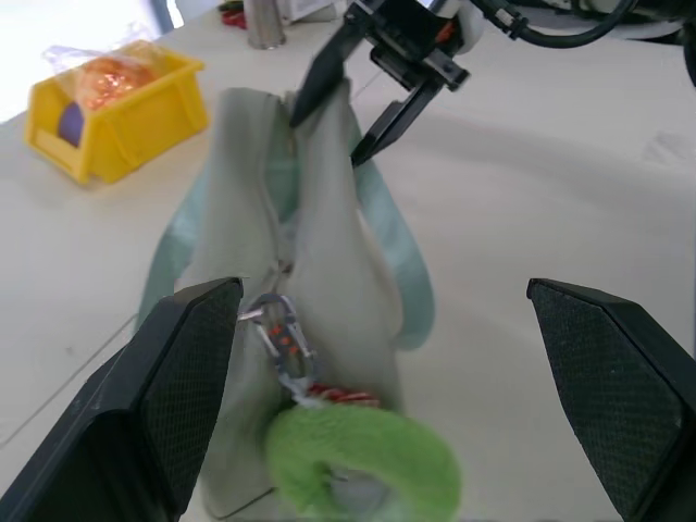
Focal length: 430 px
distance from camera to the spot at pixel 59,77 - 17.3 inches
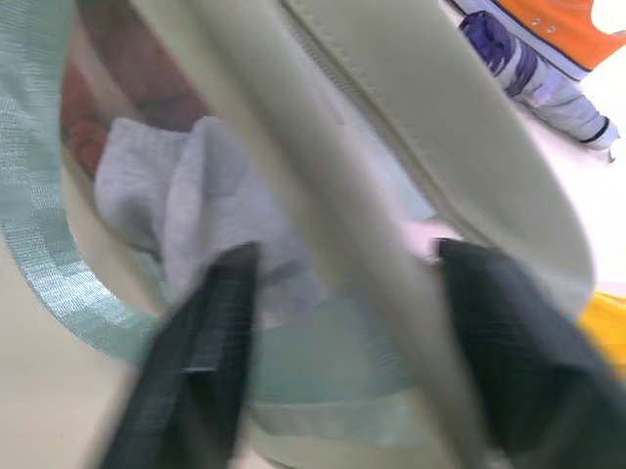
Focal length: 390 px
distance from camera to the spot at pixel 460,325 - 3.0 inches
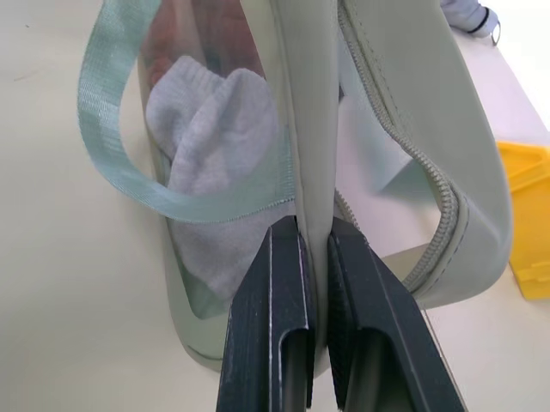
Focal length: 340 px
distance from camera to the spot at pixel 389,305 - 2.4 inches
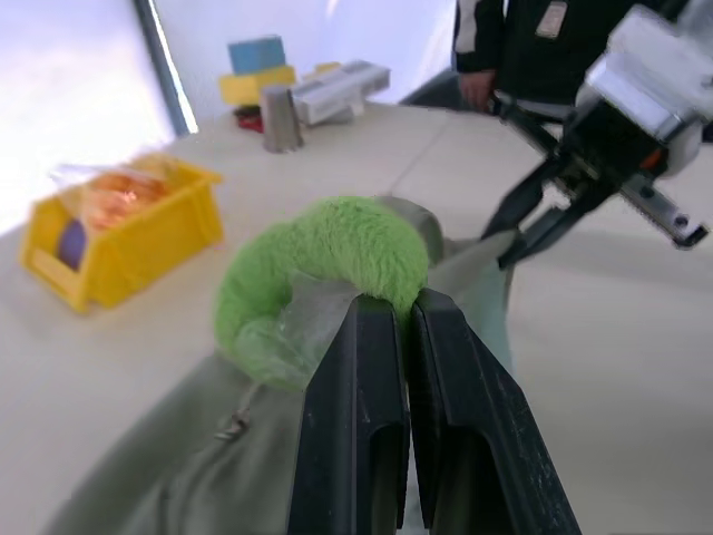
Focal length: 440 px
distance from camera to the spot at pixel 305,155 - 25.8 inches
